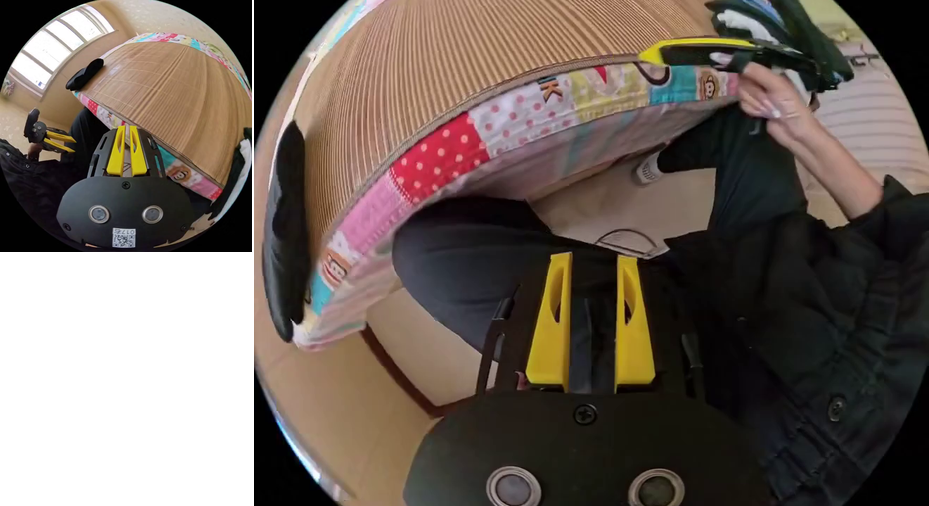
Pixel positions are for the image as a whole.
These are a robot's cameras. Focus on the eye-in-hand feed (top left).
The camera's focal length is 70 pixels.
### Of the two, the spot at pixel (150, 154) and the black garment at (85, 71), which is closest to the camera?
spot at pixel (150, 154)

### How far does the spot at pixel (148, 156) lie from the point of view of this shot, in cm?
7.1

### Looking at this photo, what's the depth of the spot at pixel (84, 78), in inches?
17.1

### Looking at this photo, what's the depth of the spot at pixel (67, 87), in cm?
46.5

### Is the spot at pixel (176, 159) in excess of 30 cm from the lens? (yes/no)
No.

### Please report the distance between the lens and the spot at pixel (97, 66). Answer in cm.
44.8

